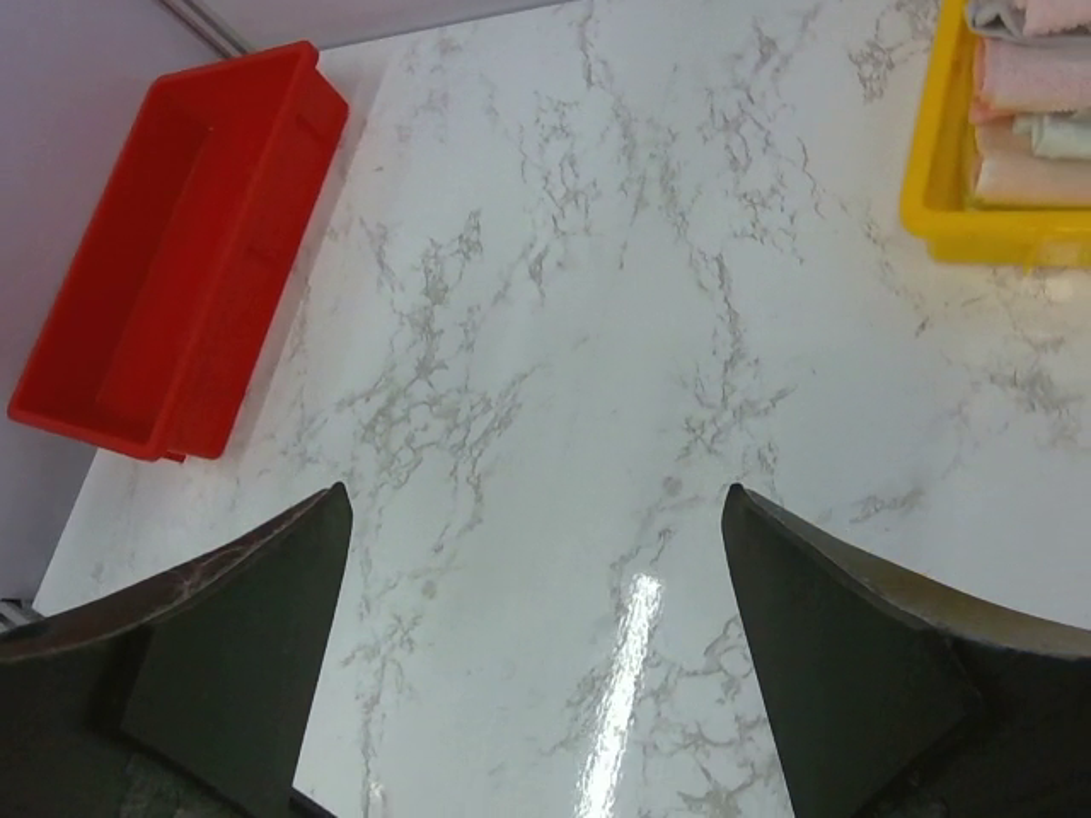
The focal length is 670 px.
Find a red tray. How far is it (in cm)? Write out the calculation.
Position in the image: (142, 362)
Endpoints: (109, 447), (254, 55)
Size in the image = √((254 - 109)² + (447 - 55)²) = 418 px
Actual size ≈ 42.7 cm
Depth = focal length × actual size / size in the image = 670 × 42.7 / 418 = 68.4 cm
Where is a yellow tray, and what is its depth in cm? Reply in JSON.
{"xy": [964, 234], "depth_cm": 33.8}
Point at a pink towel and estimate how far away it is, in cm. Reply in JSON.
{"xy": [1016, 77], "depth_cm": 34.1}
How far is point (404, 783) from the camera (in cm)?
45.0
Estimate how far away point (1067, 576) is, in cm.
31.9
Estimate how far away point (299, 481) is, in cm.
58.4
